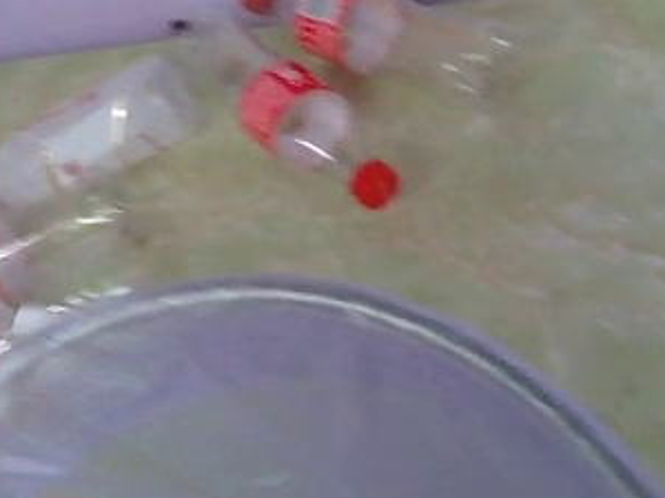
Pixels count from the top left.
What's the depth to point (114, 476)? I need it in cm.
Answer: 29.4 cm
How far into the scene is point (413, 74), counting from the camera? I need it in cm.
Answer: 62.5 cm
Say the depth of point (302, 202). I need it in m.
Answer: 0.609 m
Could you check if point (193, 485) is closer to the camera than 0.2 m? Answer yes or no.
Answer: No
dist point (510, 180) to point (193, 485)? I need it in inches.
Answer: 12.5 in
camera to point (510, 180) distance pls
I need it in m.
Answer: 0.554 m
